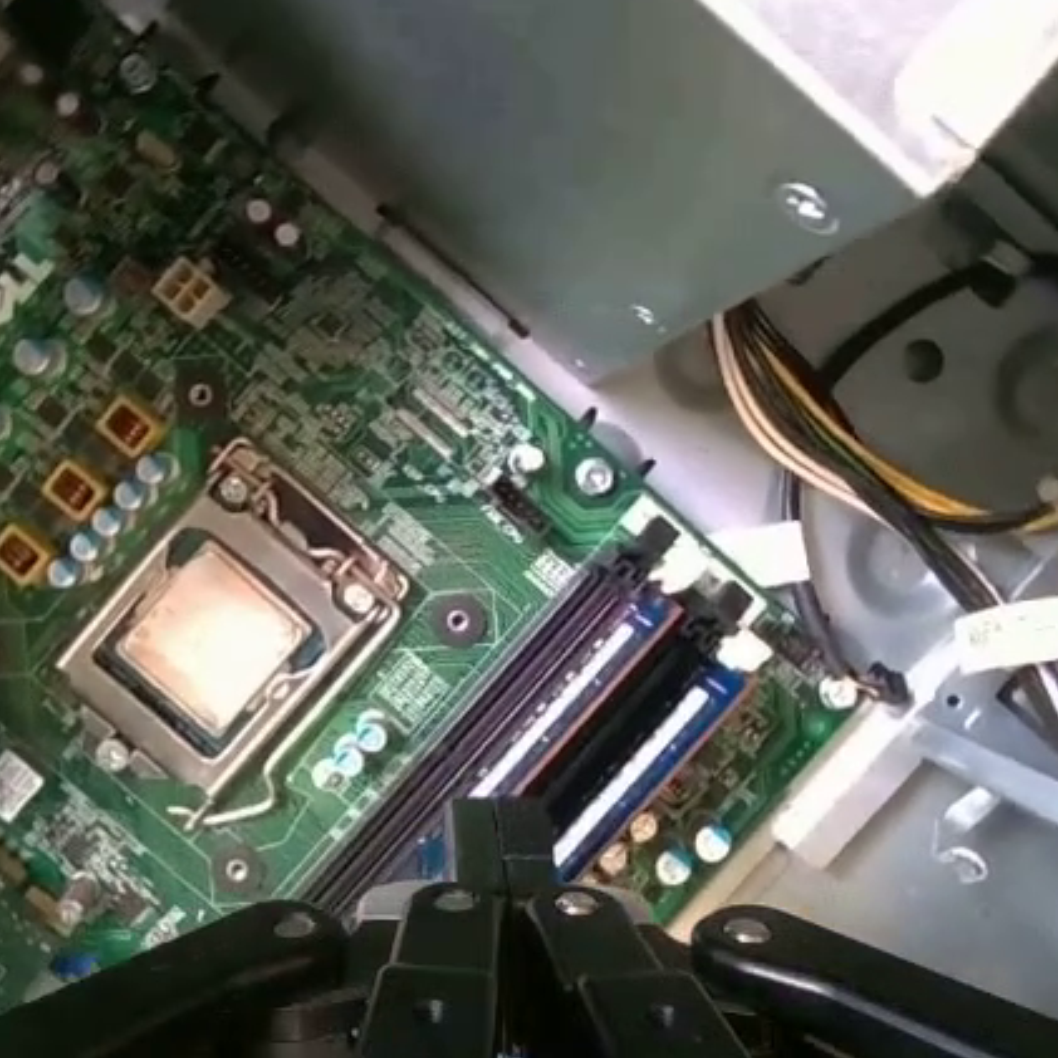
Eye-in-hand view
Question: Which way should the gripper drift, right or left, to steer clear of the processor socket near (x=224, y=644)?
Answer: right

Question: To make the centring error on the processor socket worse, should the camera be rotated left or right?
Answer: right

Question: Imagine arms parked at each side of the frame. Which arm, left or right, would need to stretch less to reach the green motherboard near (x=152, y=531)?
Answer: left

